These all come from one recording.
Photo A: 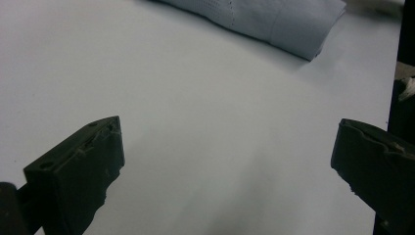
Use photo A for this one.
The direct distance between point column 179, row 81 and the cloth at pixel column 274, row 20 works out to 135 mm.
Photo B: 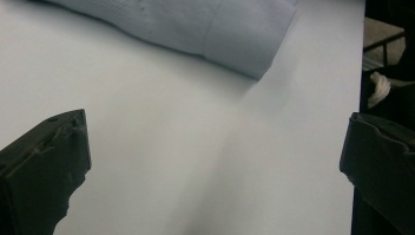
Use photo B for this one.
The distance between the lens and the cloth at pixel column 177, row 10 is 213 mm.
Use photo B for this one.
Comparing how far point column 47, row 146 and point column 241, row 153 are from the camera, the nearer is point column 47, row 146.
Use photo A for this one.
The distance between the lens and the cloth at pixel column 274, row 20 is 246 mm.
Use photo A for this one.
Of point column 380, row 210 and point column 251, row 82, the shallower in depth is point column 380, row 210.
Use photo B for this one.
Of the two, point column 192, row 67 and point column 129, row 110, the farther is point column 192, row 67.
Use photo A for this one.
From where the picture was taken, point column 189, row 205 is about 144 mm away.
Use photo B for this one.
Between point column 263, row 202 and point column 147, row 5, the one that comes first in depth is point column 263, row 202.
